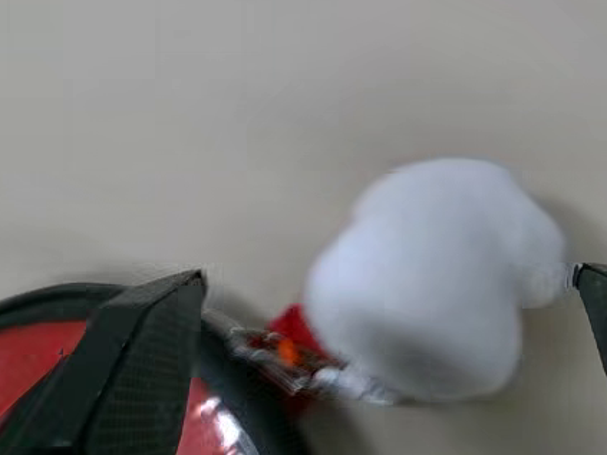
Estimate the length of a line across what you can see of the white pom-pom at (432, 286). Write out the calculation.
True span: about 6.1 cm
Endpoints: (378, 378), (503, 170)
Apparent span = sqrt((503 - 378)^2 + (378 - 170)^2) = 243 px
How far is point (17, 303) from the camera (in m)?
0.186
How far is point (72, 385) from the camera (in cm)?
6.5
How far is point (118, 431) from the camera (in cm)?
6.6
